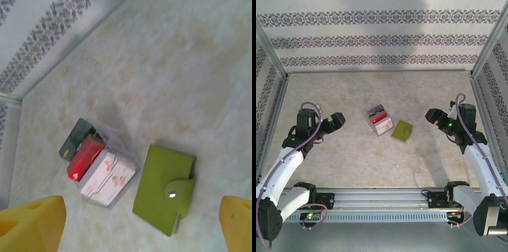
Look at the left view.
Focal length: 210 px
In which direction and by how much should the end effector translate sideways to align with the card holder at (162,189), in cm? No need to be exact.
right 3
Distance from the jaw tips to the card holder at (162,189) along the approach axis, in cm? No need to be exact. Digits only.
15
